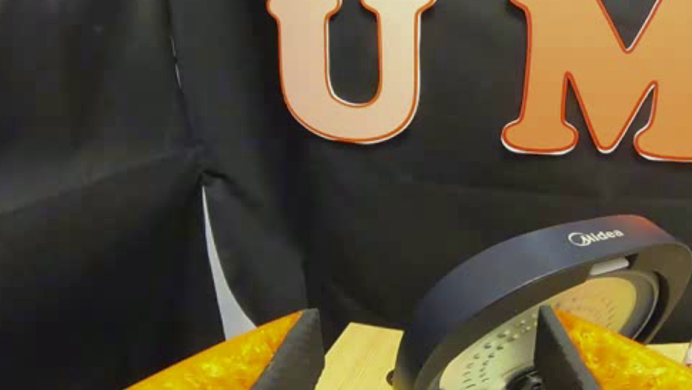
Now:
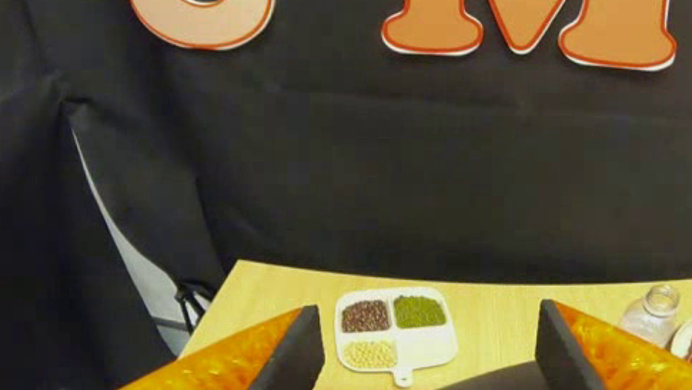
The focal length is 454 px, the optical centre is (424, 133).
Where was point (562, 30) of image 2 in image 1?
[637, 133]
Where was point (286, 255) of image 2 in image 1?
[392, 323]
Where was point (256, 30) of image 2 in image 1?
[397, 130]
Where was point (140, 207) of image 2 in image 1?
[254, 276]
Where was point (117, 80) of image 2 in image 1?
[254, 160]
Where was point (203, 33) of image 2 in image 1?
[349, 129]
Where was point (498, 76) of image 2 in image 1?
[588, 170]
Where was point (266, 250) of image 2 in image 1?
[371, 320]
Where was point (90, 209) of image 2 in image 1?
[205, 274]
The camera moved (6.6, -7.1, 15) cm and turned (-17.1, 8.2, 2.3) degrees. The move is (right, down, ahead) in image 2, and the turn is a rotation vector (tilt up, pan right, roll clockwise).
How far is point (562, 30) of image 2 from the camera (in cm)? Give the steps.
In image 1: (637, 133)
Lens distortion: too large to triangulate
Depth by eye ≈ 49.9 cm
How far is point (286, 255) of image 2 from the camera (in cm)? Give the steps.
In image 1: (392, 323)
Lens distortion: too large to triangulate
Depth by eye ≈ 79.1 cm
